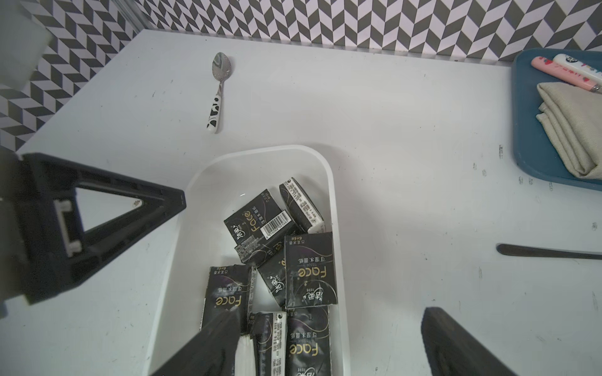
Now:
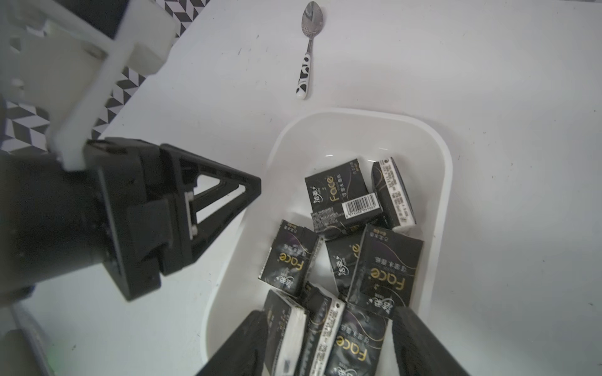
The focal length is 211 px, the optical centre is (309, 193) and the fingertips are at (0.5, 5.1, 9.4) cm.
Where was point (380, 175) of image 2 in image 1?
[287, 193]
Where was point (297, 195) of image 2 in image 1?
[221, 240]
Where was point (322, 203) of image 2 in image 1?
[244, 236]
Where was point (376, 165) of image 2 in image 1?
[282, 187]
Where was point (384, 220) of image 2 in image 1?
[301, 228]
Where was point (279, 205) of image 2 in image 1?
[205, 254]
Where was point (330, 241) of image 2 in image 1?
[261, 266]
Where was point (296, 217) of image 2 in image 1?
[225, 260]
